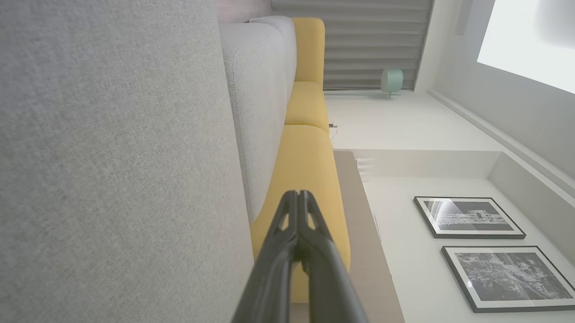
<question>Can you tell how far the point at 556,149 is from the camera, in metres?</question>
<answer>1.766m</answer>
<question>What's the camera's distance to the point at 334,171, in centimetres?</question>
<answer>130.5cm</answer>
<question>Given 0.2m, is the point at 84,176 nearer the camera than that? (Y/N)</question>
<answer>Y</answer>
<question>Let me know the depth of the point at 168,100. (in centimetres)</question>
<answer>22.5cm</answer>
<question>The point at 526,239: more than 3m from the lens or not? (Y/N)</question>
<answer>N</answer>
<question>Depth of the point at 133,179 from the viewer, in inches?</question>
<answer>7.2in</answer>
